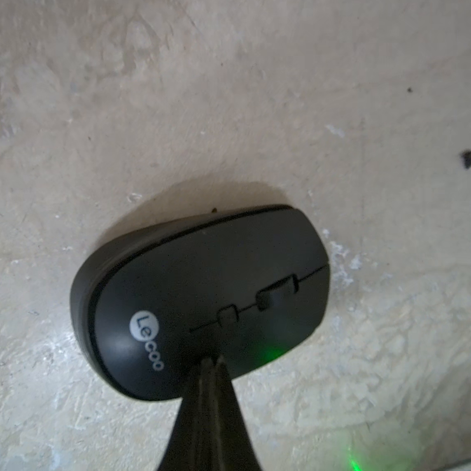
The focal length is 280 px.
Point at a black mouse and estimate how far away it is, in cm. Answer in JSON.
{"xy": [211, 284], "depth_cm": 9.4}
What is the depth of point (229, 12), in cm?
9.8
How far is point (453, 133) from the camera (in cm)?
10.9
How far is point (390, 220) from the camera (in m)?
0.12
